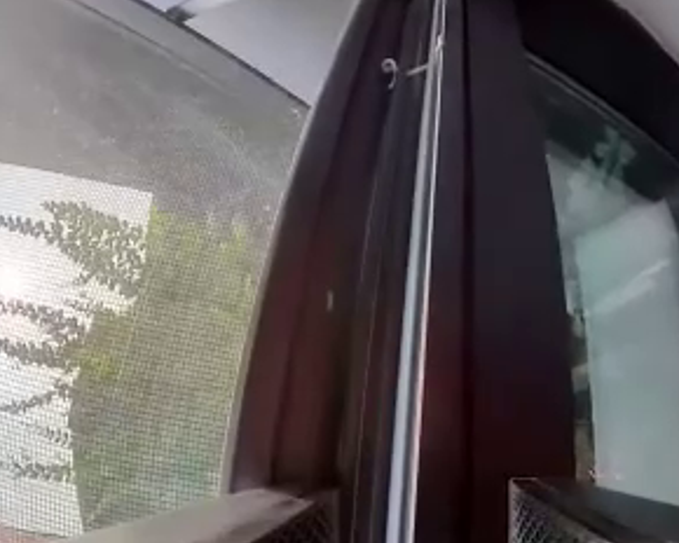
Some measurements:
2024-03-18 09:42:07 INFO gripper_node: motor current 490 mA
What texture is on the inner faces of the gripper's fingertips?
A raised crosshatch-like grid
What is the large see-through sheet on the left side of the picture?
It looks like a mesh screen with plants visible through it.
How far away does the bar located at [431, 176] sit from the point where this was shot?
The scene depth at the bar located at [431, 176] is 0.135 m.
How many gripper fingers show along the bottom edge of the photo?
Two
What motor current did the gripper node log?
490 mA
